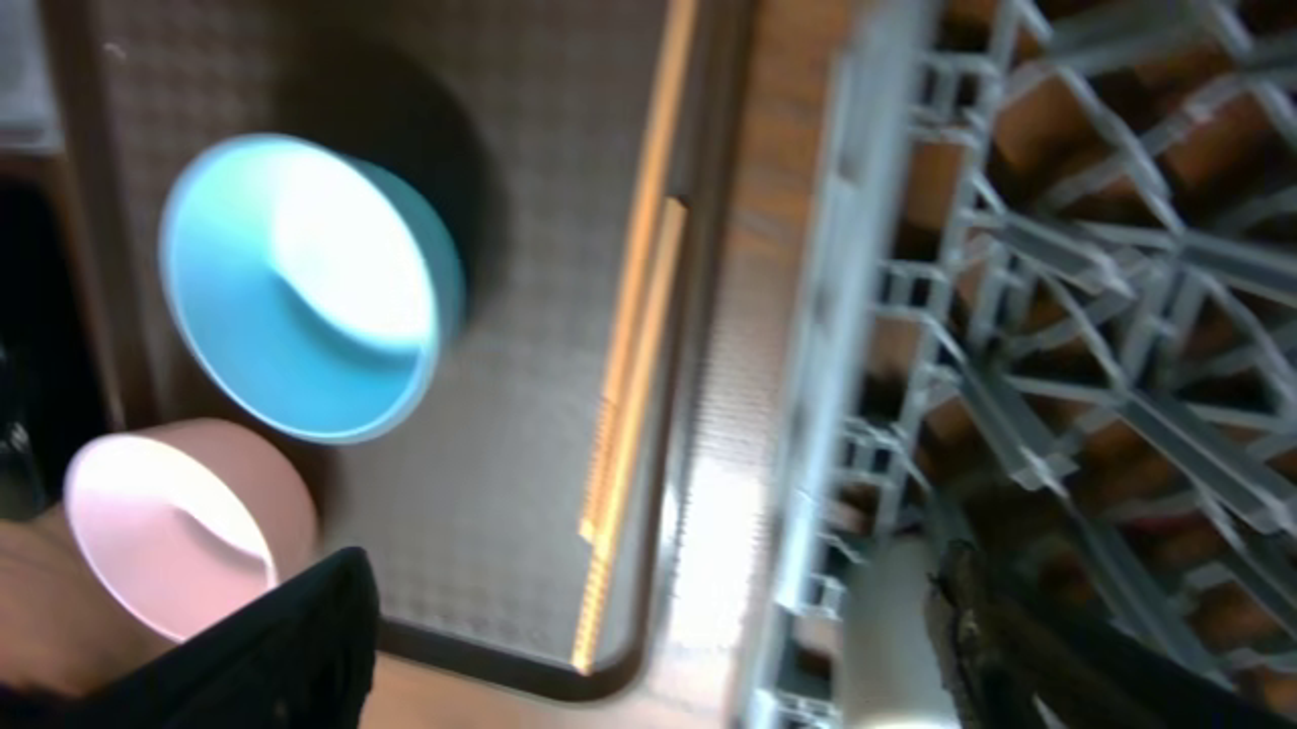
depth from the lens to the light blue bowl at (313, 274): 11.9 inches
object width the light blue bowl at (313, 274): 4.9 inches
